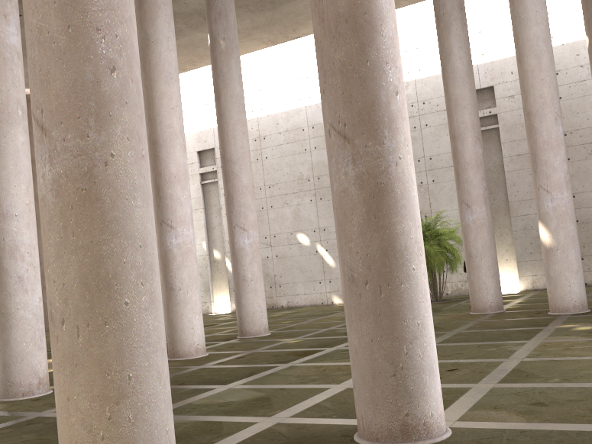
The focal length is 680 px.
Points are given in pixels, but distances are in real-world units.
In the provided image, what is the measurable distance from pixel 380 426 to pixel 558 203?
35.9 feet

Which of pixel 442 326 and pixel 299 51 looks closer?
pixel 442 326

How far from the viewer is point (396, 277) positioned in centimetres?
601

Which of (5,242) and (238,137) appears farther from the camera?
(238,137)

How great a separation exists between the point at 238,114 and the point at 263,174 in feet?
37.0

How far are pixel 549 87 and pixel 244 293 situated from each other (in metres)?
8.73

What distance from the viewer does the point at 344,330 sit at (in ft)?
54.2

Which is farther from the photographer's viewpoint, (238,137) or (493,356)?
(238,137)

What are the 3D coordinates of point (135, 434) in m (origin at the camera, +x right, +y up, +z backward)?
(-1.05, -1.40, -4.41)

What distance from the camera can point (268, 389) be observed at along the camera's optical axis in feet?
30.7

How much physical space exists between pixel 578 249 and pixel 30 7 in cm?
1370

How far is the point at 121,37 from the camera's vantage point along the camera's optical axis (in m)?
4.72

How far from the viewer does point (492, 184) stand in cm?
2467

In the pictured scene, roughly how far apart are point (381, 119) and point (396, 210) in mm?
827

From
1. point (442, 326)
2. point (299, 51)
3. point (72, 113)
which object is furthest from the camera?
point (299, 51)

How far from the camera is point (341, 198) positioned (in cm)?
624

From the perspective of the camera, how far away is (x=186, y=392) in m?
9.78

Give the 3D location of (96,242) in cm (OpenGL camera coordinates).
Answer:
(-132, -14, -444)

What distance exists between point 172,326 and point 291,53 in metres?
17.4

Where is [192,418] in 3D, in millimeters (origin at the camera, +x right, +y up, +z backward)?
(-1214, -2315, -7915)

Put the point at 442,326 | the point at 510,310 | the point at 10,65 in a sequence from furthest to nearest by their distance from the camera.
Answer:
the point at 510,310, the point at 442,326, the point at 10,65

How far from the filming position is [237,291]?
17.4 metres

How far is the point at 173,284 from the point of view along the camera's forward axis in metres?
14.0
